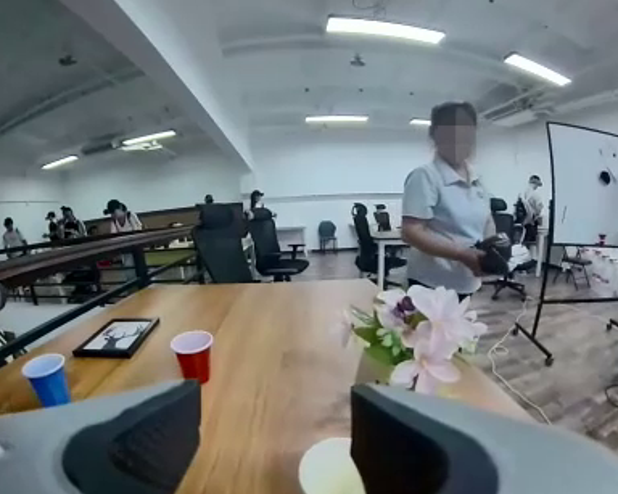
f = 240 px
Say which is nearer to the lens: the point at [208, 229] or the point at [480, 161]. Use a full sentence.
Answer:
Comparing the point at [208, 229] and the point at [480, 161], the smaller distance from the camera belongs to the point at [208, 229].
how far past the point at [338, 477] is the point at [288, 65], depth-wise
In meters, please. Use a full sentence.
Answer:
Relative to the point at [338, 477], the point at [288, 65] is further back by 3.35 metres.
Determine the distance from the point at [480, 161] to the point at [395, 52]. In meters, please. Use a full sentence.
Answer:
As the crow flies, the point at [480, 161] to the point at [395, 52] is 3.15 metres.
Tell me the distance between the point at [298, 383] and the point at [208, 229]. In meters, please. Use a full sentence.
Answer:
The Euclidean distance from the point at [298, 383] to the point at [208, 229] measures 1.31 metres.
